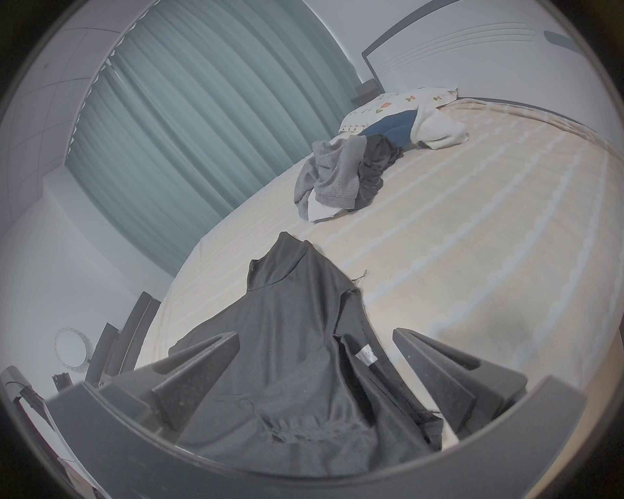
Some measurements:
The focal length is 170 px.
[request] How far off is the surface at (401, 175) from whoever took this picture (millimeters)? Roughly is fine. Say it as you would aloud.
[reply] Three hundred thirty-eight millimetres.
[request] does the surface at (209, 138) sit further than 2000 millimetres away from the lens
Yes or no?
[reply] No.
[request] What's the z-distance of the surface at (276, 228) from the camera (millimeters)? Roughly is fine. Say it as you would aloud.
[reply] Five hundred twenty-three millimetres.
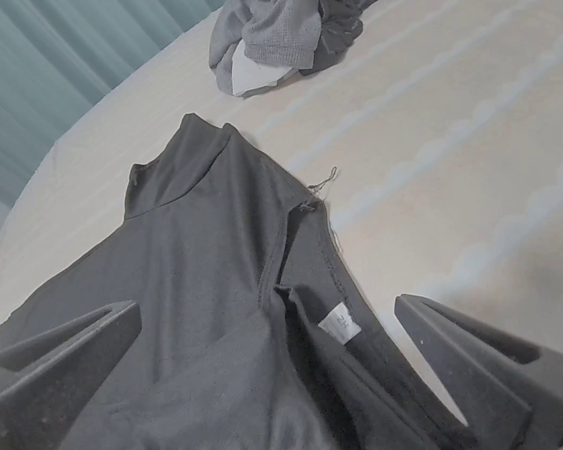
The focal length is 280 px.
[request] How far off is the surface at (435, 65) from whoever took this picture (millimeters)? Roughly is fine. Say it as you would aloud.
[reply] Two hundred thirteen millimetres.
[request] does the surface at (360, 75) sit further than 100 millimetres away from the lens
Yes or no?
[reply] Yes.
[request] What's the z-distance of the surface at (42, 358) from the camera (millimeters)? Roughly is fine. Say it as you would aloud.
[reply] Fifty-three millimetres.
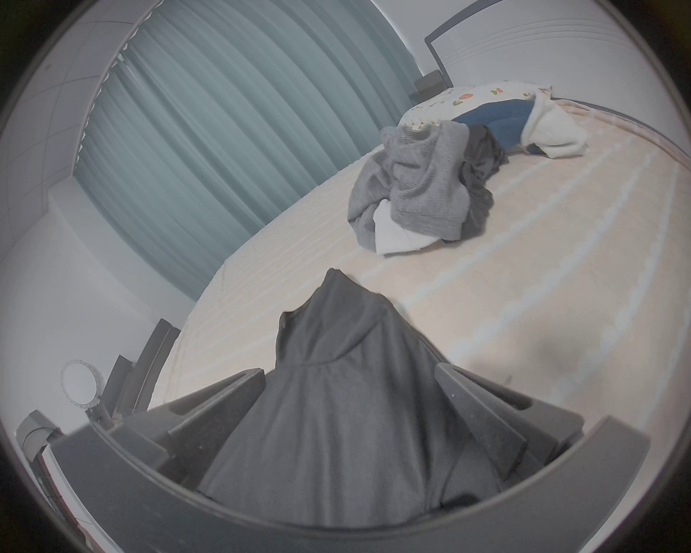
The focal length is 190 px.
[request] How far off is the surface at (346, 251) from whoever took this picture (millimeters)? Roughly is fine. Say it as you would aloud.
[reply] Three hundred fifty-three millimetres.
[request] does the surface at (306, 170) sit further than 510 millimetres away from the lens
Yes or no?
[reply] Yes.
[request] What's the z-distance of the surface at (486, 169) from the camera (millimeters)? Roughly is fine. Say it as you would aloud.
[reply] Two hundred forty-three millimetres.
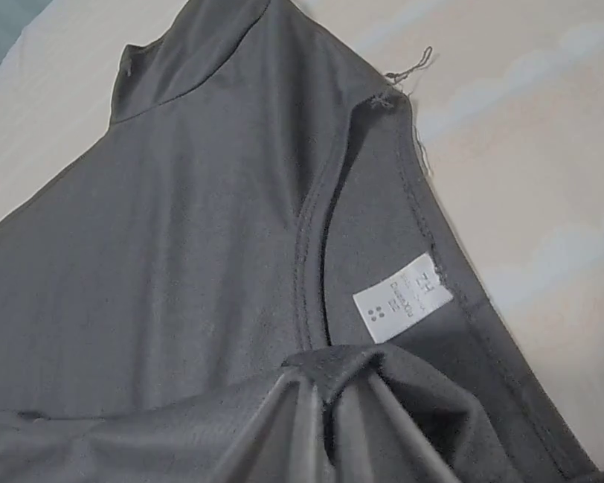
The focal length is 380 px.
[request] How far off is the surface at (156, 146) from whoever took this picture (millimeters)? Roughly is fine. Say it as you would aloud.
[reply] Two hundred fifty-four millimetres.
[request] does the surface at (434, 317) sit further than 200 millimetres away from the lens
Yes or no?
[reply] No.
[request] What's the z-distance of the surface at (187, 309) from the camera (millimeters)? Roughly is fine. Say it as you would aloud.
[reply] One hundred eighty-nine millimetres.
